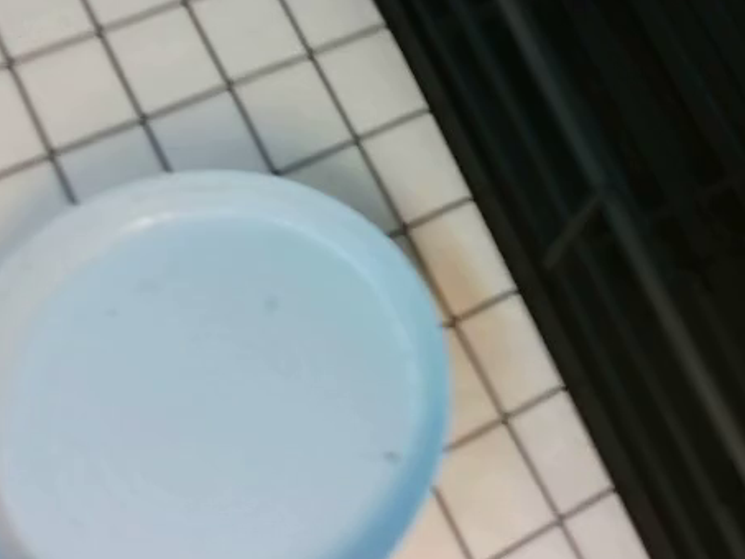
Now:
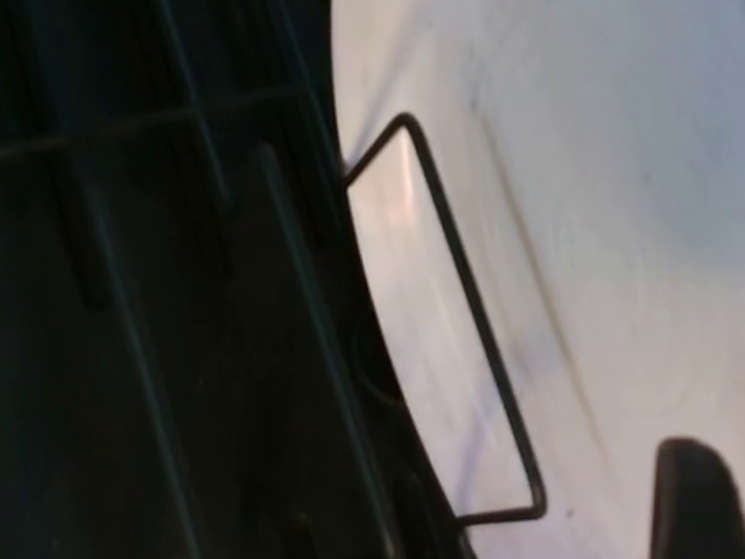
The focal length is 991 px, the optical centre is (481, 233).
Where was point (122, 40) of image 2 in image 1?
[669, 159]
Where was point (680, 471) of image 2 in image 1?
on the gripper
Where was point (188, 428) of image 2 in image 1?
out of view
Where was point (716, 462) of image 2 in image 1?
on the gripper
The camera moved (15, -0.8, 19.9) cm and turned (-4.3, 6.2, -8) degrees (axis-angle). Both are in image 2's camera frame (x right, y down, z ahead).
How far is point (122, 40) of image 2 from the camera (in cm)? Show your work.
Same point in image 1: (669, 159)
Lens distortion: small
With the camera's turn undone = (669, 159) rotated by (4.3, -6.2, 8) degrees = (575, 105)
Parallax in x = 575 - 122 = 453 px
Pixels from centre = 575 - 481 = 94 px
Depth = (focal length · move right - pixels from centre · move ahead) / parallax = (991 · 15 - 94 · 19.9) / 453 = (14865 - 1870.6) / 453 = 12994.4 / 453 = 28.7 cm
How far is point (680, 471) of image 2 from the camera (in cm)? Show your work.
Same point in image 1: it moves with the camera, so can't triangulate
Depth by eye ≈ 10.4 cm
